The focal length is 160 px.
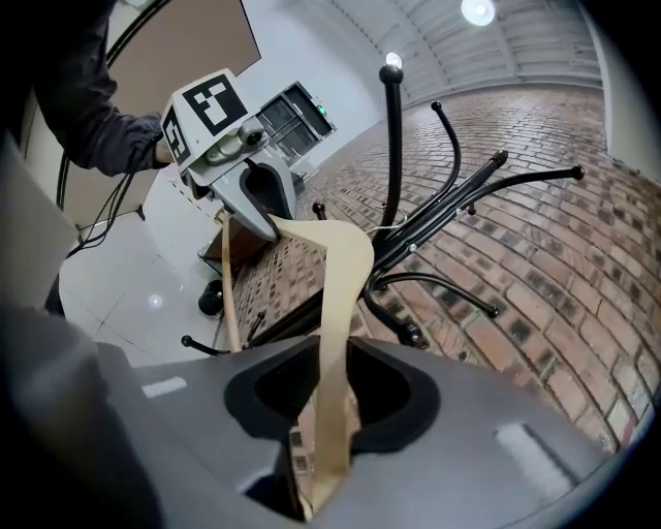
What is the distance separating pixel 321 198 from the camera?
1519 millimetres

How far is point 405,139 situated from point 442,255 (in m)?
1.488

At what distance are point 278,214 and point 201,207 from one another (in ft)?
8.759

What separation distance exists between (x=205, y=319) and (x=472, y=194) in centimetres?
172.1

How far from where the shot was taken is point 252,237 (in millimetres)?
1327

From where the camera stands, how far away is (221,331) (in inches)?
42.39

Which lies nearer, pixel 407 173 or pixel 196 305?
pixel 407 173

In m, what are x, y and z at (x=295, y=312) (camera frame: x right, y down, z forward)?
(-0.063, 0.086, 0.253)

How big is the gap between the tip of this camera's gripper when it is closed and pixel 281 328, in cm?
18.3

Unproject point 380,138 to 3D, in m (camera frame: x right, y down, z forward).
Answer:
(0.675, -1.738, 1.838)

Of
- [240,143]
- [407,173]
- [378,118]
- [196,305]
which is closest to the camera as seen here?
[240,143]

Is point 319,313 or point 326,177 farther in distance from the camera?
point 326,177

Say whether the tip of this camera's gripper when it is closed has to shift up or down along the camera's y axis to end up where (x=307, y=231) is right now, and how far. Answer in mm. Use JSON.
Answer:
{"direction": "up", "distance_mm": 82}

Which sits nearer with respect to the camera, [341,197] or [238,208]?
[238,208]

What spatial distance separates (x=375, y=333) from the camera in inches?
15.11

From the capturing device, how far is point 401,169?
14.2 cm

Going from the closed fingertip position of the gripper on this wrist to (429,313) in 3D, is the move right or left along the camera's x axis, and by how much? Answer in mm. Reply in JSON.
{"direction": "right", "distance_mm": 235}

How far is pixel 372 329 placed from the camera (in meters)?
0.397

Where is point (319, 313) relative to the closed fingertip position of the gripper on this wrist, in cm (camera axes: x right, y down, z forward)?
(-1.4, 3.0, 13.6)

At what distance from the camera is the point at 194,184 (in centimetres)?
13.0

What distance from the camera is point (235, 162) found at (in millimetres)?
141

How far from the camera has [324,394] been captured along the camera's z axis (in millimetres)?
100

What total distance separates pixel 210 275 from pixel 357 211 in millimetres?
1599

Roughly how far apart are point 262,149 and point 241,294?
1413 mm

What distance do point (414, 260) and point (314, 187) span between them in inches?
81.67

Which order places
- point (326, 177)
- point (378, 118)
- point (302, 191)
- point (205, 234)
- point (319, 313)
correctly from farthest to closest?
point (378, 118) → point (302, 191) → point (326, 177) → point (205, 234) → point (319, 313)

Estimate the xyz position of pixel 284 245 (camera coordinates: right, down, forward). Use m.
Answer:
(-0.415, -0.138, 1.302)
